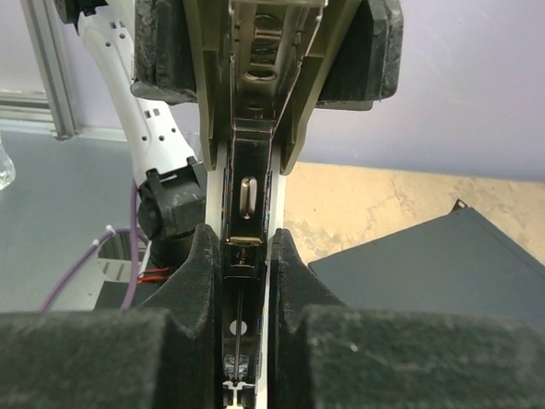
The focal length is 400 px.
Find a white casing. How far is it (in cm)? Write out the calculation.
Pixel: (148, 122)
Opposite edges: (100, 6), (166, 172)
Size in the image = √((166 − 100)² + (172 − 6)²) = 179 px
Physical size ≈ 18.9 cm
Depth = focal length × physical size ÷ size in the image = 400 × 18.9 ÷ 179 = 42.2 cm
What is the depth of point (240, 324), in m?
0.123
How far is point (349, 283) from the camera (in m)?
0.475
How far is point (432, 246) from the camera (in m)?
0.531
